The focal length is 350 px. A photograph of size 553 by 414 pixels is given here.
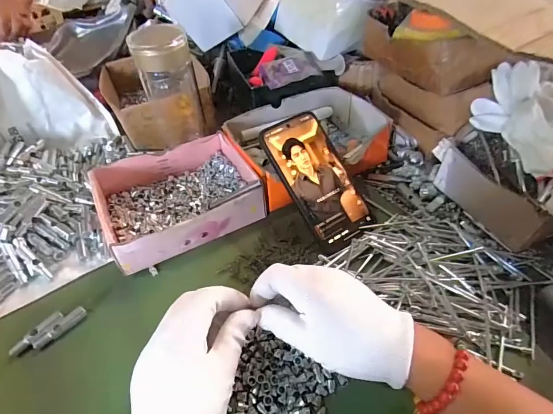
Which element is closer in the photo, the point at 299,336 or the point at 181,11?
the point at 299,336

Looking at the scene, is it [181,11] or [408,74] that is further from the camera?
[181,11]

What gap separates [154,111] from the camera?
468mm

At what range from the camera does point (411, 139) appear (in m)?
0.49

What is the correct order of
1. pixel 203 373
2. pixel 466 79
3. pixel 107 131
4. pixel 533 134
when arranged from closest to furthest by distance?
pixel 203 373
pixel 533 134
pixel 466 79
pixel 107 131

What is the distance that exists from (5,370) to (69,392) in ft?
0.24

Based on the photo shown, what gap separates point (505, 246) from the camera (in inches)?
15.17

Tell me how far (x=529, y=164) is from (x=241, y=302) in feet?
1.06

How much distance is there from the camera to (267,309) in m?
0.29

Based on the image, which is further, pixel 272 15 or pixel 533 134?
pixel 272 15

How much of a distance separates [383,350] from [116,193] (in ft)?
1.20

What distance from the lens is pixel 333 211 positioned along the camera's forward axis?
0.40 m

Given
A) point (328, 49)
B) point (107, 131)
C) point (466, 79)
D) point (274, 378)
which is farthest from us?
point (107, 131)

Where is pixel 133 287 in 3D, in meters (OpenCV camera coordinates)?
(-0.156, 0.088, 0.386)

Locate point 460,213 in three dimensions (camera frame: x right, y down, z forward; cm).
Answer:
(21.7, 0.8, 41.8)

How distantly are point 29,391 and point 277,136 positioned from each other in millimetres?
345

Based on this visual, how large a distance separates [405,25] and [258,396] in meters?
0.45

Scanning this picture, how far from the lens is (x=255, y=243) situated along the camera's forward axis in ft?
1.36

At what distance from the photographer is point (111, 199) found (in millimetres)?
448

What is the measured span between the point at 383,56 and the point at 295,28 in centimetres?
16.1

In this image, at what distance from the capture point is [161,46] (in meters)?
0.39

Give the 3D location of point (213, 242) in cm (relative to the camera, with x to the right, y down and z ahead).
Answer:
(-7.5, 4.3, 42.0)

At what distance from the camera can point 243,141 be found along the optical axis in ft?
1.67
